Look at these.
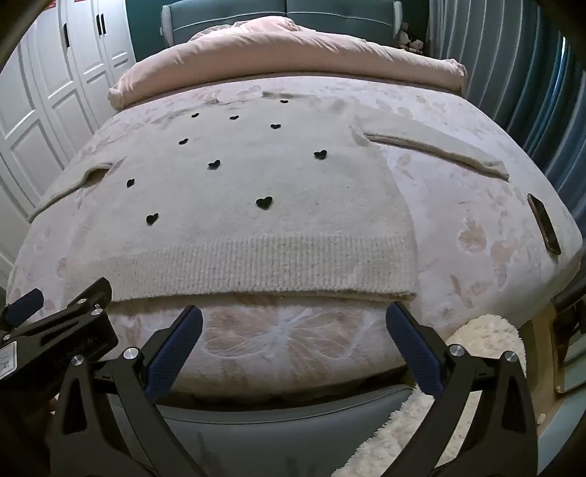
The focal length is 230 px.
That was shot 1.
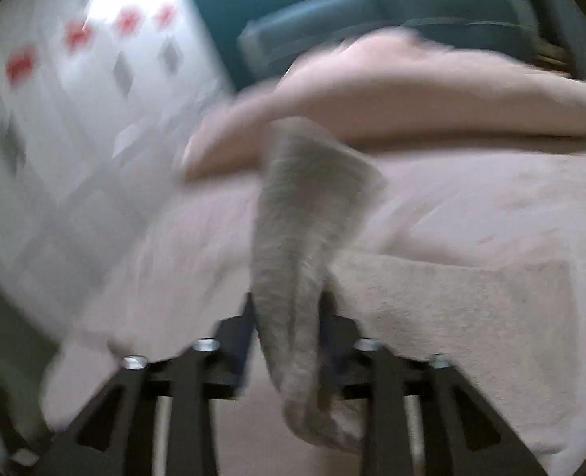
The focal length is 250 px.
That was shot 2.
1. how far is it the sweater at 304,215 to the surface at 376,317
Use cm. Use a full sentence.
Taking depth into account, the sweater at 304,215 and the surface at 376,317 are 16.4 cm apart.
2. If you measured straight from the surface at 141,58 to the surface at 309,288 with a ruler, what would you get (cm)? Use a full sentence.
The distance of the surface at 141,58 from the surface at 309,288 is about 176.5 cm.
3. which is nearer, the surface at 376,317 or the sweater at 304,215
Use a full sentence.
Between the surface at 376,317 and the sweater at 304,215, the one closer to the camera is the sweater at 304,215.
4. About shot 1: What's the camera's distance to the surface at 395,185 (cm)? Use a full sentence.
The range from the camera to the surface at 395,185 is 27.5 cm.
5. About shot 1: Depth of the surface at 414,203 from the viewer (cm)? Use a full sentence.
Seen from the camera, the surface at 414,203 lies at a depth of 28.3 cm.
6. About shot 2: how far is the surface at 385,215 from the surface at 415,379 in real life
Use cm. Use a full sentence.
Between the surface at 415,379 and the surface at 385,215, the distance is 29.5 cm.
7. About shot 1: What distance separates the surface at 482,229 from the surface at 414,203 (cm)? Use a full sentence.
Taking depth into account, the surface at 482,229 and the surface at 414,203 are 12.8 cm apart.
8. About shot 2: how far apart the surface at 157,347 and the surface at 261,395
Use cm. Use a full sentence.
Between the surface at 157,347 and the surface at 261,395, the distance is 18.5 cm.
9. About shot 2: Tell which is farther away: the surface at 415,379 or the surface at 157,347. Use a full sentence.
Of the surface at 415,379 and the surface at 157,347, the one with the larger depth is the surface at 157,347.
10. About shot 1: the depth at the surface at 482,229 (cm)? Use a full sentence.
The z-distance from the camera to the surface at 482,229 is 25.5 cm.
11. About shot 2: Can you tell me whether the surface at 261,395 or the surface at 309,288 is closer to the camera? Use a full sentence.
In the comparison between the surface at 261,395 and the surface at 309,288, the closer to the camera is the surface at 309,288.
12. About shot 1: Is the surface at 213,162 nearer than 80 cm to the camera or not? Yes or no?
yes
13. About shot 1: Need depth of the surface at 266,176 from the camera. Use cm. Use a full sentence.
Looking through the camera, the surface at 266,176 is about 29.8 cm away.
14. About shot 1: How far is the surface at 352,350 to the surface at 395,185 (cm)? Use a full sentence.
A string stretched from the surface at 352,350 to the surface at 395,185 would measure 21.3 cm.
